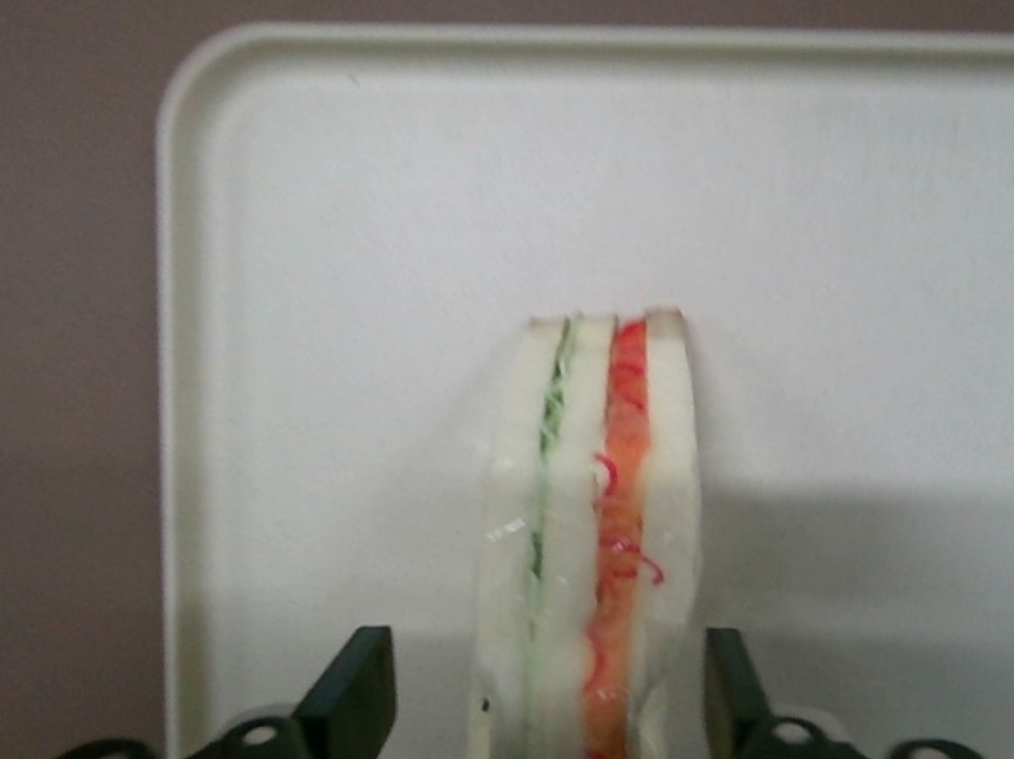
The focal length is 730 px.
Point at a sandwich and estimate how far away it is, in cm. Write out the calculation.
Position in the image: (582, 578)
Endpoints: (479, 579), (696, 594)
Apparent size = √((696 − 479)² + (594 − 579)²) = 218 px
Physical size ≈ 4.5 cm
Depth = focal length × physical size / apparent size = 730 × 4.5 / 218 = 15.1 cm
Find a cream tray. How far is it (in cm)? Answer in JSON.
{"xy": [943, 240], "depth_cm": 21.5}
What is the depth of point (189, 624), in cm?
23.0
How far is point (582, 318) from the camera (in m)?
0.218
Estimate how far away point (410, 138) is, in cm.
22.0
